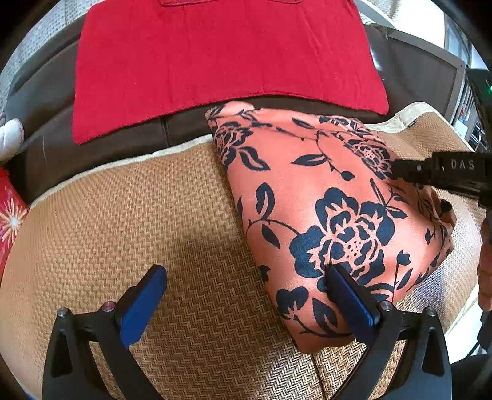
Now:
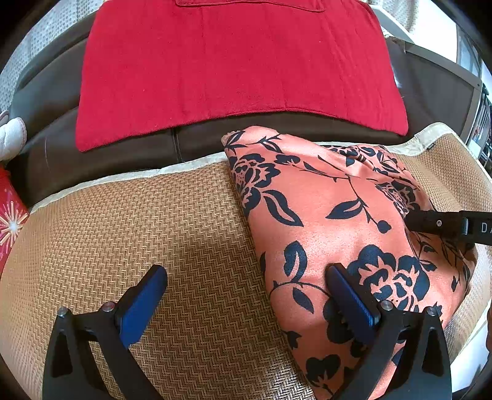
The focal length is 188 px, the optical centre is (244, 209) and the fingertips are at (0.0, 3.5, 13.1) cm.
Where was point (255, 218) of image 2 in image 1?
[232, 170]
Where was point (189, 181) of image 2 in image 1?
[178, 161]
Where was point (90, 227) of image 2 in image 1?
[87, 219]
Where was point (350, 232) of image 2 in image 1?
[313, 176]
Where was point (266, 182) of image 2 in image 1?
[241, 141]
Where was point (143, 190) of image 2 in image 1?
[135, 176]
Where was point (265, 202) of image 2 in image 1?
[240, 156]
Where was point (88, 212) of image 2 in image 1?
[84, 204]
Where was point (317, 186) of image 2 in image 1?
[285, 142]
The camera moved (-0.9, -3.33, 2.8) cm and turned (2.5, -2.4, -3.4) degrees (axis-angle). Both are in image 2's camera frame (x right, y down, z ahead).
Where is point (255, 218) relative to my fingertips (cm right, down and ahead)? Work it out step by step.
Match in image 1: (232, 170)
Lens distortion: small
Without the rotation = (232, 170) rotated by (-2.5, 2.4, 3.4) degrees = (242, 178)
Disparity in y = 178 − 218 = -40 px
Pixels from centre = 178 − 209 = -31 px
Depth = (focal length × move down − pixels from centre × move ahead) ÷ disparity = (188 × (-3.33) − (-31) × 2.8) ÷ (-40) = (-626.04 − (-86.8)) ÷ (-40) = -539.24 ÷ (-40) = 13.5 cm
Right of the camera = (x − centre x) × depth ÷ focal length = (255 − 244) × 13.5 ÷ 188 = 0.8 cm
Down from the camera = (y − centre y) × depth ÷ focal length = (218 − 209) × 13.5 ÷ 188 = 0.6 cm
From the fingertips = (right, down, depth) − fingertips = (0.8, 0.6, 13.5) − (0.0, 3.5, 13.1) = (0.8, -2.9, 0.4) cm
If I closed now, would that point be between the fingertips? no
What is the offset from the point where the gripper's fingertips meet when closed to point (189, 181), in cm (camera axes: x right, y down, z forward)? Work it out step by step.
Match in image 1: (178, 161)
Lens distortion: too large to triangulate
Depth by eye ≈ 26.5 cm
Right of the camera ≈ -8.1 cm
Down from the camera ≈ -4.1 cm
From the fingertips = (right, down, depth) − fingertips = (-8.1, -4.1, 26.5) − (0.0, 3.5, 13.1) = (-8.1, -7.6, 13.4) cm
If I closed now, would that point be between the fingertips? no
